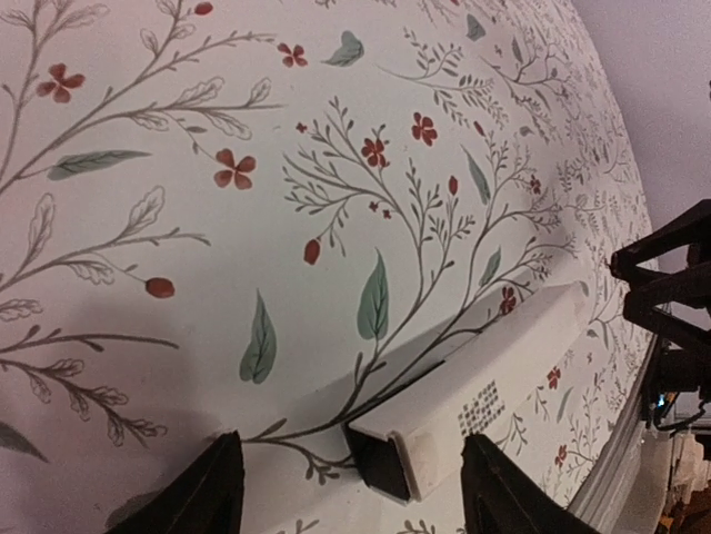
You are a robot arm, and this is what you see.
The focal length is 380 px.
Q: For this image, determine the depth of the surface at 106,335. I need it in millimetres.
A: Somewhere near 83 mm.
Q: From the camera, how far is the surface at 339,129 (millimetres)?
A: Approximately 135 mm.
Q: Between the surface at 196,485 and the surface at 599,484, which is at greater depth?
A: I think the surface at 599,484.
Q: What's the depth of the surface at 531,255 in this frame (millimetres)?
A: Somewhere near 206 mm.
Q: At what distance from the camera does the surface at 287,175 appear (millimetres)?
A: The depth is 120 mm.
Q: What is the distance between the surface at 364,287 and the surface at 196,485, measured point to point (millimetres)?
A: ~85 mm
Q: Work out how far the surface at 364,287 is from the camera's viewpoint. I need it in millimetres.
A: Around 133 mm.
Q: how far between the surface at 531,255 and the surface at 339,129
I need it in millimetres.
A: Somewhere around 138 mm.
